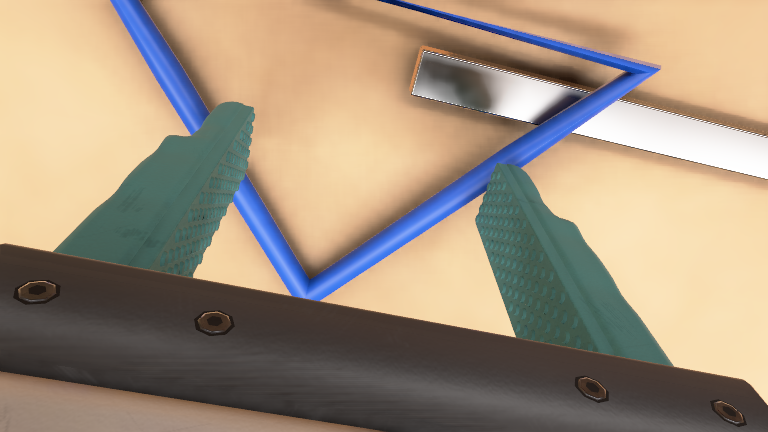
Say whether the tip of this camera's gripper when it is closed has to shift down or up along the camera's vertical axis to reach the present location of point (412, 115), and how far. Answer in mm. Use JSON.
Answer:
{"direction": "up", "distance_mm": 20}

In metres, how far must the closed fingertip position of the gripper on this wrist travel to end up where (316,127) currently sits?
0.028

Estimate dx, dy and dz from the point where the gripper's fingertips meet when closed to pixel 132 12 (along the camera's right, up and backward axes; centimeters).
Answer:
(-7.4, 4.7, 1.5)

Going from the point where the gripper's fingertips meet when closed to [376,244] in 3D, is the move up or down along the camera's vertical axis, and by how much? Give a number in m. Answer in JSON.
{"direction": "down", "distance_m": 0.027}

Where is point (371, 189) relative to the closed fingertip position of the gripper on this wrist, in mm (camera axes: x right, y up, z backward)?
(0, -6, -25)

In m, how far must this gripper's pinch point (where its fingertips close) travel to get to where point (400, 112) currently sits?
0.025

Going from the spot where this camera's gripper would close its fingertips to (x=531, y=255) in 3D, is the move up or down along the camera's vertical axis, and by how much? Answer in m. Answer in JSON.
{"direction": "down", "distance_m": 0.026}

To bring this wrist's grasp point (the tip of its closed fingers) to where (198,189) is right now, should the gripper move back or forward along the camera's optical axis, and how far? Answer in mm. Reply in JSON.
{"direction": "back", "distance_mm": 66}

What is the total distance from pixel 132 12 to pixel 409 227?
115 mm

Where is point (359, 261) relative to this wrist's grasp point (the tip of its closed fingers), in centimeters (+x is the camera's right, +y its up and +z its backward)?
(-0.5, -3.4, -2.6)

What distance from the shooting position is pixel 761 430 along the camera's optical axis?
7.5cm

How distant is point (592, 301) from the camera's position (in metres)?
0.116

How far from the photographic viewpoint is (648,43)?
0.186 meters

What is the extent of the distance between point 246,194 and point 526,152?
0.101 metres

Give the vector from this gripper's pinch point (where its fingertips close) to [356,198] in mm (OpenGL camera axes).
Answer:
(-6, -10, -26)

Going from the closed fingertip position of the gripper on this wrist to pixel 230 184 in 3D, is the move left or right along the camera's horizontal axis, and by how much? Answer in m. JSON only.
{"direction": "left", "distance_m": 0.039}

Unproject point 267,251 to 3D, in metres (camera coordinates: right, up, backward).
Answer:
(-0.045, -0.014, -0.211)

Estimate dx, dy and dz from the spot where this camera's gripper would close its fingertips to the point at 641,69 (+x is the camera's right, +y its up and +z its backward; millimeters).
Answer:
(85, 29, 15)

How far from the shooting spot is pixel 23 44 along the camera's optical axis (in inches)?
7.16
